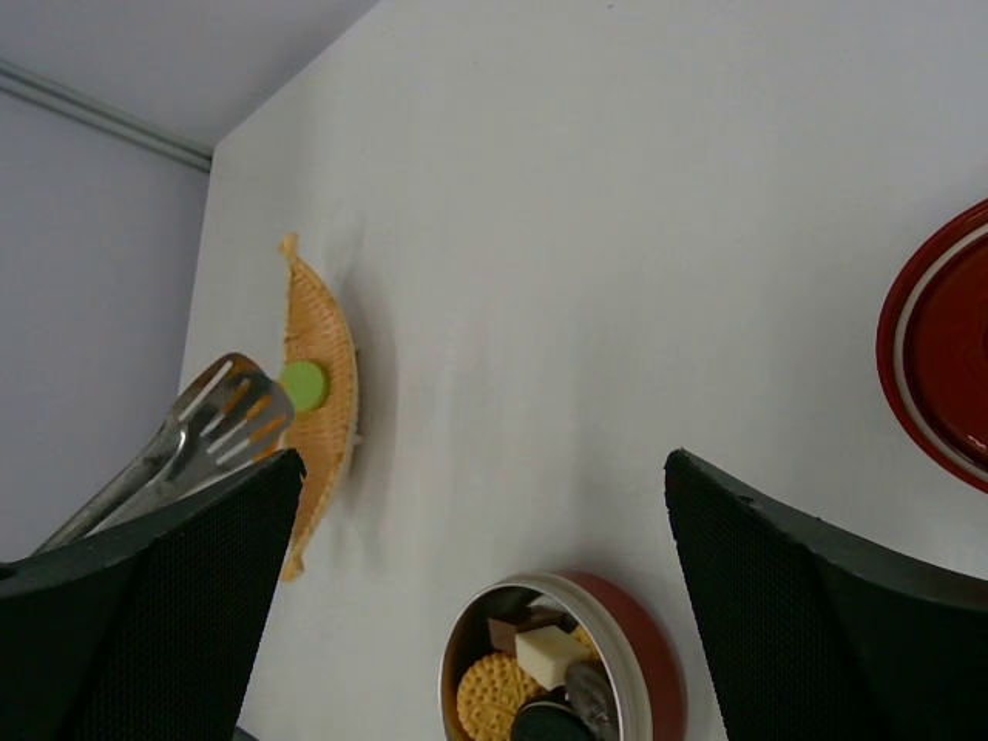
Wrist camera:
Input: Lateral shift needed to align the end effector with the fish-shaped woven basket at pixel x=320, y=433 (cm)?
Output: 14.3 to the left
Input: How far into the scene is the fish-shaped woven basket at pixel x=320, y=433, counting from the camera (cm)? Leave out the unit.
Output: 51.3
